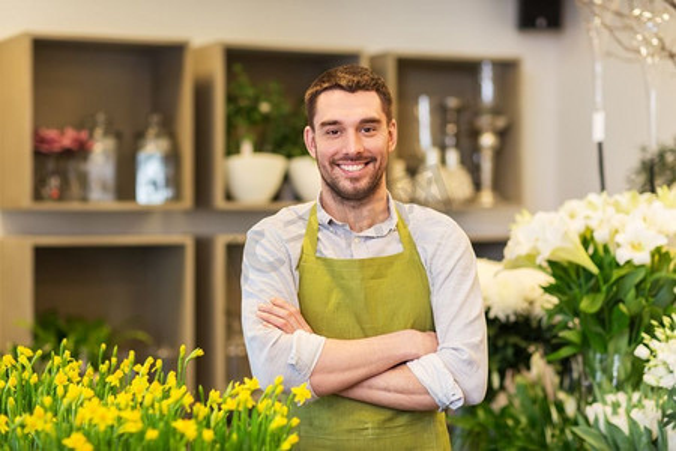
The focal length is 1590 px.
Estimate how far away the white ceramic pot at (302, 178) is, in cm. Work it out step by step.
Opposite edges: (299, 156), (310, 201)
True size ≈ 17.2 cm
Apparent size = √((310 − 299)² + (201 − 156)²) = 46 px
Distance = focal length × true size / apparent size = 1590 × 17.2 / 46 = 594.5 cm
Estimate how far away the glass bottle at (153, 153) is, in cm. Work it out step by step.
Opposite edges: (156, 112), (155, 205)
True size ≈ 33.8 cm
Apparent size = √((156 − 155)² + (205 − 112)²) = 93 px
Distance = focal length × true size / apparent size = 1590 × 33.8 / 93 = 577.9 cm
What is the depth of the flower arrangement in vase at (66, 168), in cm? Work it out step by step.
Opposite edges: (64, 126), (64, 200)
True size ≈ 26.2 cm
Apparent size = 200 − 126 = 74 px
Distance = focal length × true size / apparent size = 1590 × 26.2 / 74 = 562.9 cm
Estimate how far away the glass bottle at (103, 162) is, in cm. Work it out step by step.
Opposite edges: (102, 111), (102, 201)
True size ≈ 32.4 cm
Apparent size = 201 − 111 = 90 px
Distance = focal length × true size / apparent size = 1590 × 32.4 / 90 = 572.4 cm
